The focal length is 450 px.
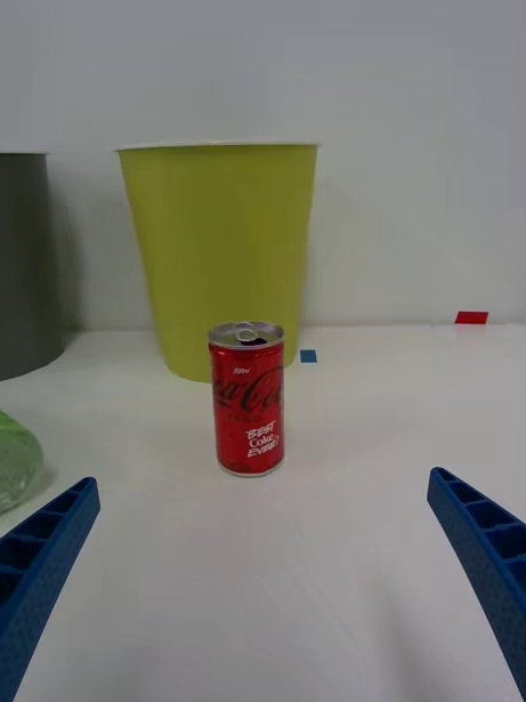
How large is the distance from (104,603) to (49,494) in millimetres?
110

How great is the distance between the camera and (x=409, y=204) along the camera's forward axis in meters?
0.57

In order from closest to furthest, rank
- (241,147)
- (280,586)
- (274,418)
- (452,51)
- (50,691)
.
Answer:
(50,691)
(280,586)
(274,418)
(241,147)
(452,51)

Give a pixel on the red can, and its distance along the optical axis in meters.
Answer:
(248, 396), 0.297 meters

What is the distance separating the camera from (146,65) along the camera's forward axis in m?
0.51

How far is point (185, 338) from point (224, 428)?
6.52 inches

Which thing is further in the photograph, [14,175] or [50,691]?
[14,175]

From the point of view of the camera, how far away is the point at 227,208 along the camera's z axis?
0.39m

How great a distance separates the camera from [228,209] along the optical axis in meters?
0.39

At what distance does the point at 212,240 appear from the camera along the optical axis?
1.317 ft

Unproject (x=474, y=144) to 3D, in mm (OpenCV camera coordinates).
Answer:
(256, -251, 540)

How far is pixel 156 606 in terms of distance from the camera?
23.1cm

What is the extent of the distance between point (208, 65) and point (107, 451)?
0.44 meters

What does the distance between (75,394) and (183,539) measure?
241 mm

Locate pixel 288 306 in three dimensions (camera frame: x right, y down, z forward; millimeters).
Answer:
(26, -46, 470)

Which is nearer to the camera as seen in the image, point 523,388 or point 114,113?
point 523,388

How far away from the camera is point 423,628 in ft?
0.71

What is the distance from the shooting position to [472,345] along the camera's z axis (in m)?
0.56
